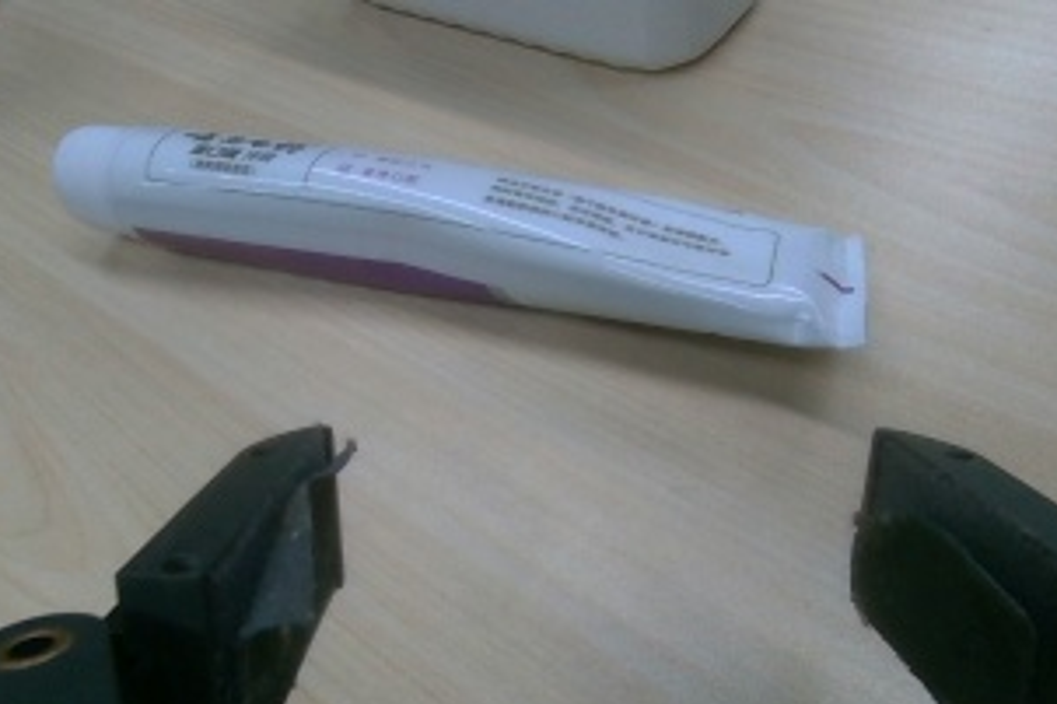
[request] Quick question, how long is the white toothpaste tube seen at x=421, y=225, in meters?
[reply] The length of the white toothpaste tube seen at x=421, y=225 is about 0.196 metres.
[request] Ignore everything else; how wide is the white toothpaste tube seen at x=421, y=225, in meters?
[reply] Measured across, the white toothpaste tube seen at x=421, y=225 comes to 0.029 metres.
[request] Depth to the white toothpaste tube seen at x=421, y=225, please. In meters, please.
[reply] The white toothpaste tube seen at x=421, y=225 appears at a camera distance of 0.167 metres.
